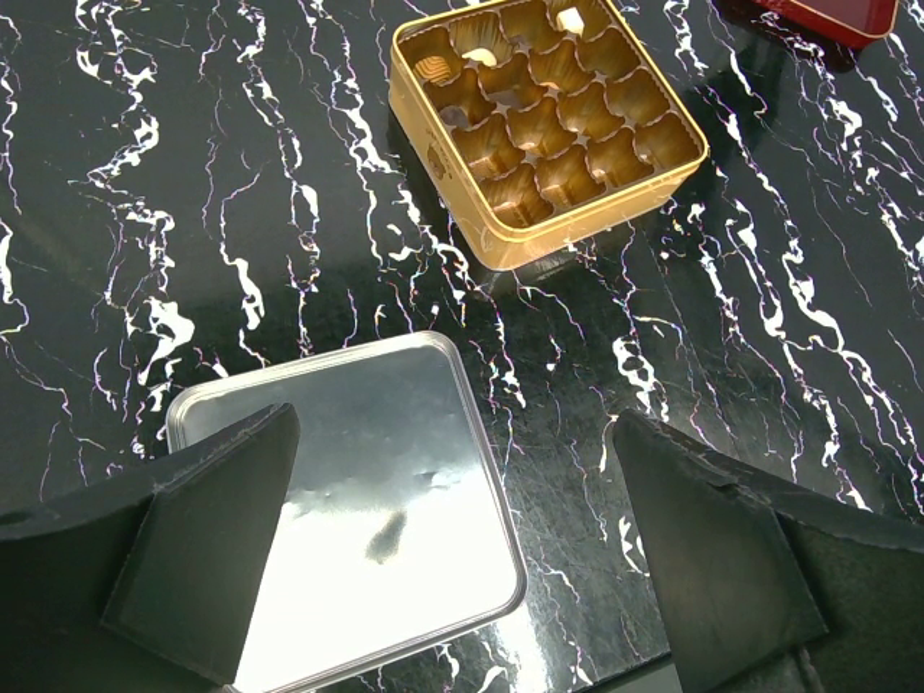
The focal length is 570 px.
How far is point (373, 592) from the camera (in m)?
0.333
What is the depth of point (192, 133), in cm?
40.5
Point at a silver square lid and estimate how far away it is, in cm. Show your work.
Location: (396, 556)
Edges: (306, 360), (389, 659)
Size in the image = √((389 − 306)² + (659 − 360)²) = 310 px
Physical size ≈ 18.8 cm
Distance from the camera = focal length × physical size ÷ size in the image = 570 × 18.8 ÷ 310 = 34.6 cm
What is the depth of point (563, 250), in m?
0.425
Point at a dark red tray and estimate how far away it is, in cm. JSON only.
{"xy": [855, 22], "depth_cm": 55.3}
